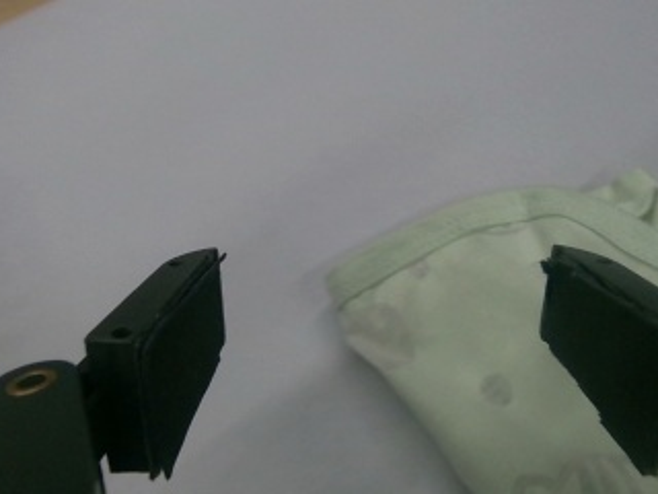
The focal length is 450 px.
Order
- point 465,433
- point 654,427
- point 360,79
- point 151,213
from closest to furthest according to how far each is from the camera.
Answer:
point 654,427, point 465,433, point 151,213, point 360,79

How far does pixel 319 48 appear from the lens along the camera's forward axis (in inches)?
8.87

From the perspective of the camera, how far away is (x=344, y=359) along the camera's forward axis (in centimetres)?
14.3

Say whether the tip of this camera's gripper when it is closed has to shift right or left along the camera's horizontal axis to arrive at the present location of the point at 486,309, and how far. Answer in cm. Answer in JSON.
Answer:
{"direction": "right", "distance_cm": 2.9}

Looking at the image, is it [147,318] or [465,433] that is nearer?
[147,318]

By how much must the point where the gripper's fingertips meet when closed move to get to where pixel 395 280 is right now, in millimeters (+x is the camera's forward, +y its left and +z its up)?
(26, -9, -3)

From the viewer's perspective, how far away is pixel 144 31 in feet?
0.841

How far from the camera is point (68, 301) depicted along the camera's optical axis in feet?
0.559

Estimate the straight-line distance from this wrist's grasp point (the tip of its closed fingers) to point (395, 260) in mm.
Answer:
35

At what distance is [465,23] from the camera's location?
21.9 cm

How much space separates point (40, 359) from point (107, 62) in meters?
0.166

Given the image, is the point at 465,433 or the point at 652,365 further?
the point at 465,433

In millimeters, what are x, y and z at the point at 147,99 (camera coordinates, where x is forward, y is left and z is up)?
(225, 91, 74)

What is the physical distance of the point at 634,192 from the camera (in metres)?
0.145

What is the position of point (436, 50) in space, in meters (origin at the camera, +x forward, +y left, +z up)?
(0.212, -0.052, 0.094)

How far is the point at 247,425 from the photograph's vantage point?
0.138m

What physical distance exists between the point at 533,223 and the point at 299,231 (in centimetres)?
8.3

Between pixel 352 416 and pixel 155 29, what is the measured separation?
0.781 feet

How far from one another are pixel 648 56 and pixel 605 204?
0.360ft

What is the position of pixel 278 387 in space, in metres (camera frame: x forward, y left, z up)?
(0.142, 0.016, -0.045)

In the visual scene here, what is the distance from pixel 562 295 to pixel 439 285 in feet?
0.133

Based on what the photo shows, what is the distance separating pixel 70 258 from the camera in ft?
0.592

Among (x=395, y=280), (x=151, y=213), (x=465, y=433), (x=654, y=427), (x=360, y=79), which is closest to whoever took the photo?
(x=654, y=427)

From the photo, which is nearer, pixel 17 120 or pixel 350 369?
pixel 350 369

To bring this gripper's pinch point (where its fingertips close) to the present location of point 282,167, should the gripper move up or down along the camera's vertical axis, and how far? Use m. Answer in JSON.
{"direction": "up", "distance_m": 0.041}

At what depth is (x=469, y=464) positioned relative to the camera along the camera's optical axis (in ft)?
0.325
